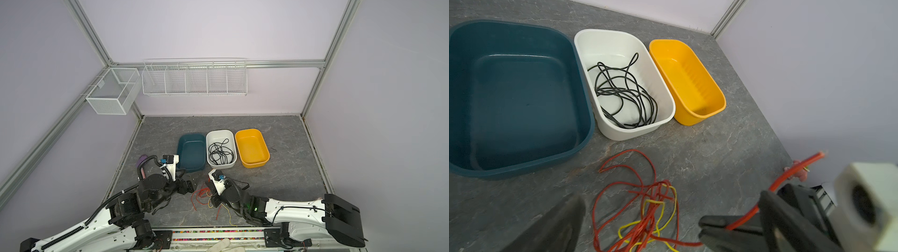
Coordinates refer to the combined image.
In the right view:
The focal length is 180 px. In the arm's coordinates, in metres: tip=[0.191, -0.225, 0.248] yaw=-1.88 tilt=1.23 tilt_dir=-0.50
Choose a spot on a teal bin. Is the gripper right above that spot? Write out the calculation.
Teal bin: at (512, 99)
Spot straight below the gripper: (586, 244)
Offset right in the image ~ -0.170 m
Offset up in the image ~ 0.179 m
Image right, in the arm's axes = (cos(yaw), sin(yaw)) = (cos(-1.88), sin(-1.88)) = (-0.304, -0.953)
Image up, in the arm's axes = (-sin(yaw), cos(yaw)) = (0.953, -0.304)
Move = offset right * image right + offset up * image up = -0.170 * (-0.304, -0.953) + 0.179 * (0.953, -0.304) = (0.222, 0.108) m
New position = tip + move = (0.191, -0.225) + (0.222, 0.108) = (0.413, -0.117) m
Distance to move = sqrt(0.222**2 + 0.108**2) = 0.247 m
Lined up (within 0.02 m)? 0.247 >= 0.02, so no
